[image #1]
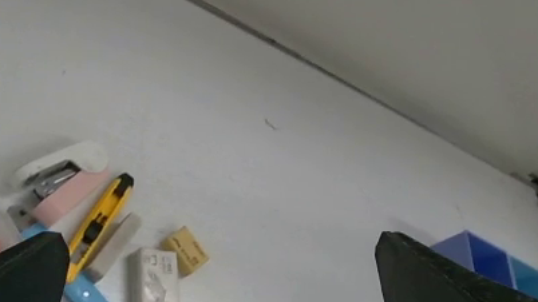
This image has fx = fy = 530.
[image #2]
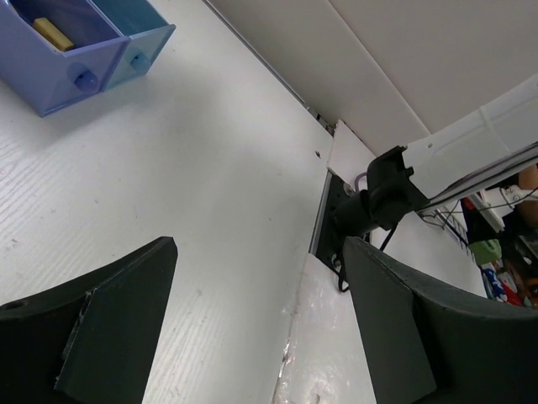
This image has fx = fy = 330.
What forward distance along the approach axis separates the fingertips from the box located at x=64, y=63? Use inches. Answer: Counting only the direction the gripper points, the box located at x=64, y=63 is ahead of the jaw tips by 6.2 inches.
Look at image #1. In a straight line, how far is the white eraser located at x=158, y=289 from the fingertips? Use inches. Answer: The gap between the jaw tips and the white eraser located at x=158, y=289 is about 9.0 inches.
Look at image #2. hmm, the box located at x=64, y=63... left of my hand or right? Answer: Relative to the gripper, the box located at x=64, y=63 is on the left.
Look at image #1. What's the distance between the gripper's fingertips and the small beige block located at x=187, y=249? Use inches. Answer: Distance from the claw tips to the small beige block located at x=187, y=249 is estimated at 10.0 inches.
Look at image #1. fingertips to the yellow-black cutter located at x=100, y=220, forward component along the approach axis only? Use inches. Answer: Along the tool axis, the yellow-black cutter located at x=100, y=220 sits beyond the tool tip by 5.2 inches.
